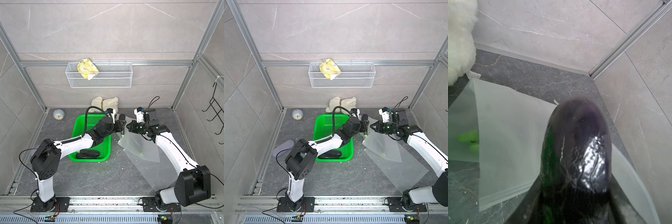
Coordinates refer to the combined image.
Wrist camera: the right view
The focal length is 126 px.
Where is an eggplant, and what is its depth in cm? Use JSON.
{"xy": [576, 154], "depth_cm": 6.6}
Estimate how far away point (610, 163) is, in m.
0.073
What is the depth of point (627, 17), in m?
0.461
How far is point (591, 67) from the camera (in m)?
0.644
